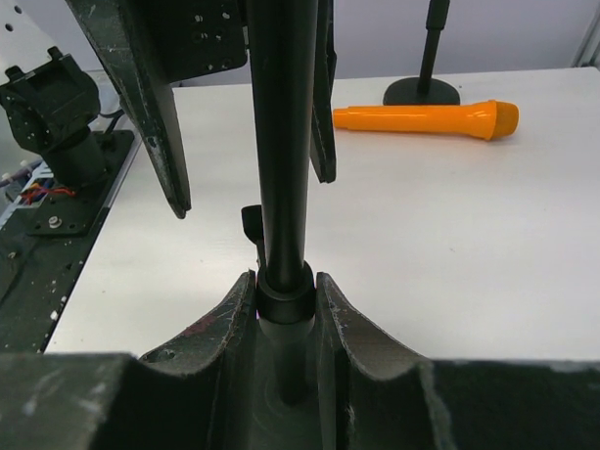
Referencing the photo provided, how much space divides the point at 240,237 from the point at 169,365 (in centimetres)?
35.0

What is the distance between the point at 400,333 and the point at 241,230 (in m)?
0.197

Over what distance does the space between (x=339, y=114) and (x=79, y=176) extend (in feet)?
1.101

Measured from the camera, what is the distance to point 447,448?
3.2cm

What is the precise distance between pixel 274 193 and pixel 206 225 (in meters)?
0.351

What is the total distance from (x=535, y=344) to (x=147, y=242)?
38.5 centimetres

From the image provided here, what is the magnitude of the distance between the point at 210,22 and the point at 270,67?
0.110 meters

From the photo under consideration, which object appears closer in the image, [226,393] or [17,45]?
[226,393]

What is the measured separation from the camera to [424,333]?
32.7 cm

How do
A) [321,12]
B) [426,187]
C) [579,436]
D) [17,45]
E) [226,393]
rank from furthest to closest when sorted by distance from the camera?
[426,187], [17,45], [321,12], [226,393], [579,436]

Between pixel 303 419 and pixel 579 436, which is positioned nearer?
pixel 579 436

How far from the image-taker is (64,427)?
0.099 feet

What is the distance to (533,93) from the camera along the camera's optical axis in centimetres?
57.5

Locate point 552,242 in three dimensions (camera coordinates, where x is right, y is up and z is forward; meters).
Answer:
(0.256, -0.017, 0.385)

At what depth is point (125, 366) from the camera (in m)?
0.037

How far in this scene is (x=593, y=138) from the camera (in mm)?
495

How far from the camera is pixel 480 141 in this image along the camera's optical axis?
504 mm

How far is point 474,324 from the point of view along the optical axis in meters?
0.330

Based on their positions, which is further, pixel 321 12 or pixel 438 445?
pixel 321 12

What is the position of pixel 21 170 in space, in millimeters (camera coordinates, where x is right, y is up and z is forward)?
(-374, 73, 509)

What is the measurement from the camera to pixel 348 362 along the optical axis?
69mm

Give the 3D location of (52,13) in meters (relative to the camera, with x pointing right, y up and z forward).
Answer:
(-0.410, 0.351, 0.633)

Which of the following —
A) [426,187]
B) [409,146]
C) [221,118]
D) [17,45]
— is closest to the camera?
[17,45]
